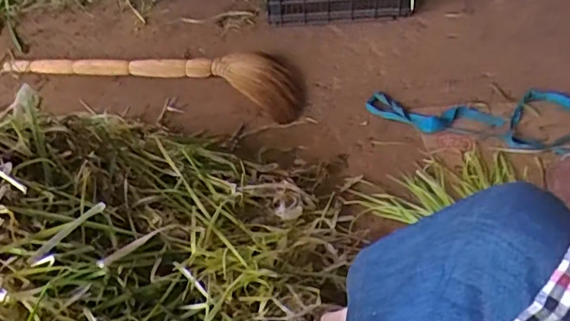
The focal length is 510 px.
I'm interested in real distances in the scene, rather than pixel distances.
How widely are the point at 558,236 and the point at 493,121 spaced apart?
826mm

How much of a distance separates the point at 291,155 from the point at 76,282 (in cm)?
55.5

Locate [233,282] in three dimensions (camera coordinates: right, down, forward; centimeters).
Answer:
(-7.6, 18.0, 76.1)

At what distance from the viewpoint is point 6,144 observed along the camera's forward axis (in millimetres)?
791

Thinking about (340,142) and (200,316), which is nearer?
(200,316)

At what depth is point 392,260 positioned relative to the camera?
0.617 meters

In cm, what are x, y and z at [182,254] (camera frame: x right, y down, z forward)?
(-15.5, 14.2, 77.6)

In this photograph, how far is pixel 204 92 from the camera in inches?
54.20

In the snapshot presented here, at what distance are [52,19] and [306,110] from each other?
1.000 metres

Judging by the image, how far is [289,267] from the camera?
0.846 metres

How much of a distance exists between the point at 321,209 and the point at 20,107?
571 mm

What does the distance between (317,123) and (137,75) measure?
20.99 inches

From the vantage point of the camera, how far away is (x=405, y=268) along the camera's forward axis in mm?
571

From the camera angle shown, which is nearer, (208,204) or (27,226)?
(27,226)

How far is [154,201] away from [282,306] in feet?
0.901

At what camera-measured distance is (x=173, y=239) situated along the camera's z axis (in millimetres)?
787

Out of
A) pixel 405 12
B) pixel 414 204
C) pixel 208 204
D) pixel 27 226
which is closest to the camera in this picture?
pixel 27 226

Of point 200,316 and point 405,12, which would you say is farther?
point 405,12

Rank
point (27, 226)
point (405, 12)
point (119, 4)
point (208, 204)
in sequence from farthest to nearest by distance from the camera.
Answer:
point (119, 4) > point (405, 12) > point (208, 204) > point (27, 226)

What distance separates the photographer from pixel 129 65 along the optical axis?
4.578 feet

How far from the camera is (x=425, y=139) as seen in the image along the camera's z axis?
3.748ft

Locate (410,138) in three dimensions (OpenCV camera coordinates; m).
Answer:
(0.282, -0.050, 1.155)

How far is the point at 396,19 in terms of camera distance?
4.899 ft
